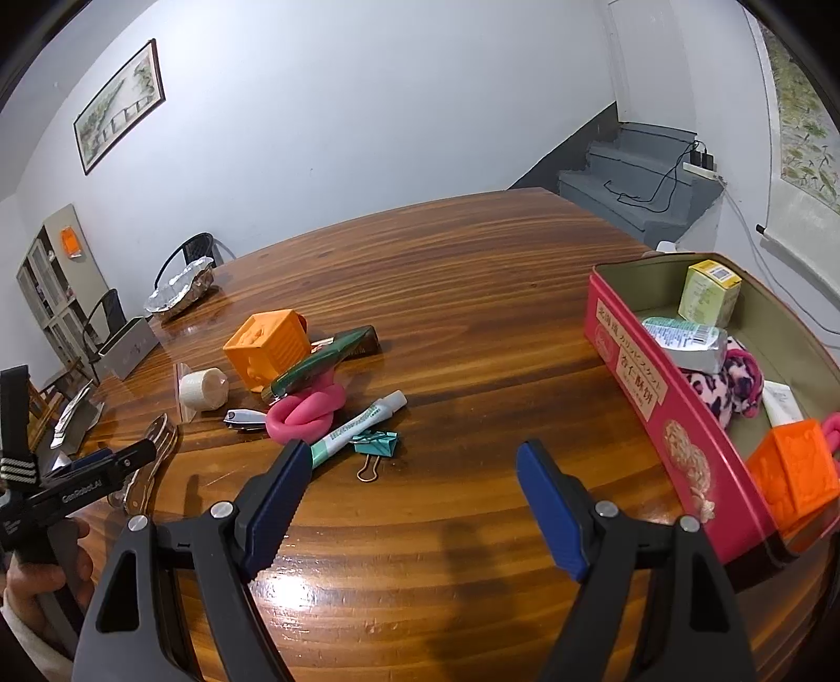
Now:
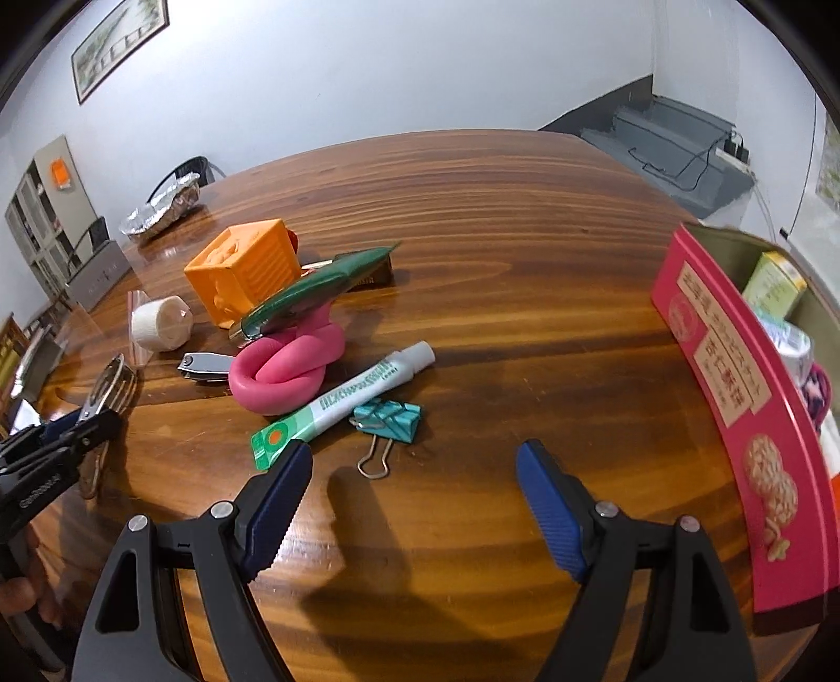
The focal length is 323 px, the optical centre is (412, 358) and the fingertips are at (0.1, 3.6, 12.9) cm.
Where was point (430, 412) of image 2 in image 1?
[404, 437]
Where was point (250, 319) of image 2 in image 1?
[278, 383]
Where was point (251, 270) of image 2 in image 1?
[275, 349]
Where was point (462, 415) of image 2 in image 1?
[426, 437]
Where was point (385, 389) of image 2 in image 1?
[373, 423]
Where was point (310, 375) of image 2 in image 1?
[323, 419]
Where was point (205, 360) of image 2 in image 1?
[244, 415]
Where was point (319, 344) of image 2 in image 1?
[327, 397]
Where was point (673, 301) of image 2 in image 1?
[596, 331]
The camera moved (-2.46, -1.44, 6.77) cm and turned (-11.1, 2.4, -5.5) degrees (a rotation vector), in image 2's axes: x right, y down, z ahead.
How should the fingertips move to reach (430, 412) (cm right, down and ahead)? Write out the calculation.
Match in image 1: (404, 437)
Lens distortion: small
Without the rotation = (404, 437) rotated by (11.1, -2.4, 5.5) degrees = (386, 371)
Disparity in x = 386 − 430 = -44 px
Pixels from centre = 386 − 412 = -26 px
Depth = (focal length × move right − pixels from centre × move ahead) ÷ disparity = (323 × (-2.46) − (-26) × 6.77) ÷ (-44) = (-794.58 − (-176.02)) ÷ (-44) = -618.56 ÷ (-44) = 14.1 cm
Right of the camera = (x − centre x) × depth ÷ focal length = (430 − 412) × 14.1 ÷ 323 = 0.8 cm
Down from the camera = (y − centre y) × depth ÷ focal length = (412 − 358) × 14.1 ÷ 323 = 2.4 cm
From the fingertips = (right, down, depth) − fingertips = (0.8, 2.4, 14.1) − (0.1, 3.6, 12.9) = (0.7, -1.2, 1.2) cm
Between the fingers? maybe
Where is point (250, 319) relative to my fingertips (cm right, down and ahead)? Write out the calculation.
Match in image 1: (278, 383)
Lens distortion: too large to triangulate
Depth by eye ≈ 15.3 cm
Right of the camera ≈ -8.5 cm
Down from the camera ≈ -2.0 cm
From the fingertips = (right, down, depth) − fingertips = (-8.5, -2.0, 15.3) − (0.1, 3.6, 12.9) = (-8.6, -5.6, 2.4) cm
Between the fingers? no
